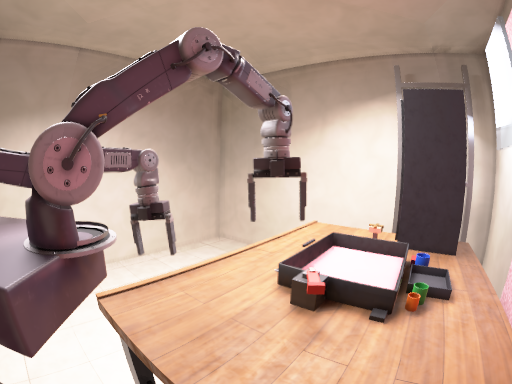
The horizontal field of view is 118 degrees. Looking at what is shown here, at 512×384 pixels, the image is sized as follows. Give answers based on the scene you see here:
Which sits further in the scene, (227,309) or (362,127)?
(362,127)

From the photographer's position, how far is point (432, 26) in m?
1.492

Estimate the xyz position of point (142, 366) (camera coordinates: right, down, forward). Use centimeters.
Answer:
(-42.4, 65.1, 70.4)

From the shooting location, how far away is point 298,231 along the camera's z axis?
1.706 metres

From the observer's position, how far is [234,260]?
1145 mm

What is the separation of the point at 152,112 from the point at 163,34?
3.601ft

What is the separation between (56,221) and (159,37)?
104.37 inches

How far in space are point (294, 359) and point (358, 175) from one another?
2.494m

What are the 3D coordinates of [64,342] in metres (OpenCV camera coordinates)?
(-1.320, 1.037, 1.134)

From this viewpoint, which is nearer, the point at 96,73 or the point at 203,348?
the point at 203,348

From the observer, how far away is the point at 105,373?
3.272 ft

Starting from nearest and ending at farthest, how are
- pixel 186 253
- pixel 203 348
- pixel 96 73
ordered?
pixel 203 348 < pixel 96 73 < pixel 186 253

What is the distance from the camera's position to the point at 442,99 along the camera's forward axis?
1059mm

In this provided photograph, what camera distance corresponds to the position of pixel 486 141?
1729mm

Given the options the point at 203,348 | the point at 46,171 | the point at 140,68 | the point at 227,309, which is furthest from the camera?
the point at 227,309

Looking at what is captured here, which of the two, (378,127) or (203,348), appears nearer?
(203,348)

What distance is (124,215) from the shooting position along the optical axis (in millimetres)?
2755

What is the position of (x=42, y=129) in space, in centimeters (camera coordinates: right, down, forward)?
(-220.1, -64.4, 185.0)

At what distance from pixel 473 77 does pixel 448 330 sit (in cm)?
265.2

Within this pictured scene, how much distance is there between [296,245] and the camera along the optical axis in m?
1.393

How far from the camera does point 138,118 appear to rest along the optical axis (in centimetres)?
277.9

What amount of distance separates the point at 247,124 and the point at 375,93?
1875 millimetres

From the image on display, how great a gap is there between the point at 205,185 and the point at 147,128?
128.6 centimetres
